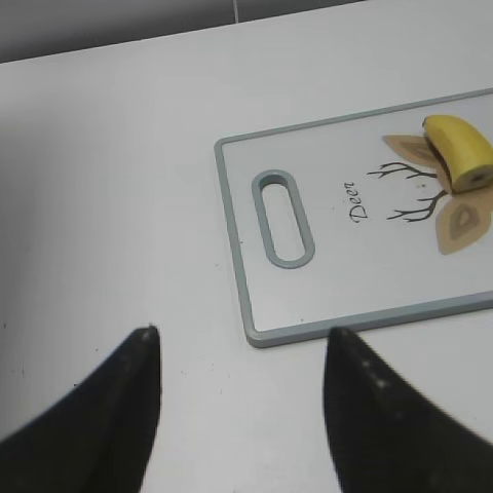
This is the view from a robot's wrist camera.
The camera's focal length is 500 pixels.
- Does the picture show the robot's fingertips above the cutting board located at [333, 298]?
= no
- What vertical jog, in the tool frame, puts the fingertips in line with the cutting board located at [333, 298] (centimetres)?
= down by 10.4
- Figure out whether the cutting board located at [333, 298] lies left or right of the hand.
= right
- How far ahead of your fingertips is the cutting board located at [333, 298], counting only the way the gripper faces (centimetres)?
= 23.0
